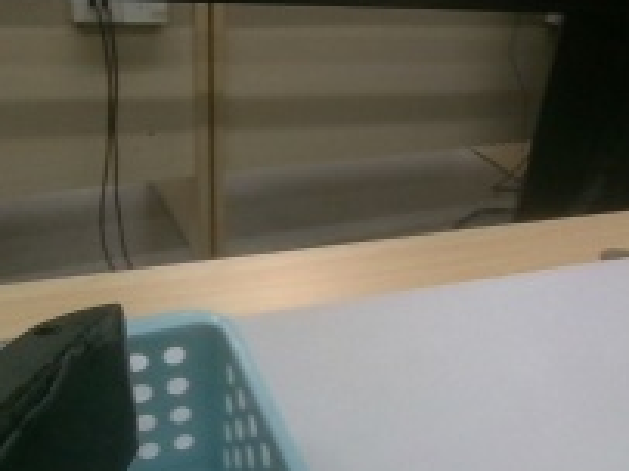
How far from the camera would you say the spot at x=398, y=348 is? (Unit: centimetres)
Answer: Looks like 39.8 centimetres.
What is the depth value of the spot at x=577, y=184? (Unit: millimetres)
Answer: Its depth is about 1609 millimetres.
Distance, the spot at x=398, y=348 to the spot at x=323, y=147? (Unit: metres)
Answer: About 1.317 metres.
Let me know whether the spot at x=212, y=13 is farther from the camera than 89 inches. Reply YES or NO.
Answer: NO
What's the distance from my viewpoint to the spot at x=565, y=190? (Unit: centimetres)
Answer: I'd say 163.7 centimetres.
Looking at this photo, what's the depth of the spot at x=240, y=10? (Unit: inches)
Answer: Its depth is about 56.7 inches.
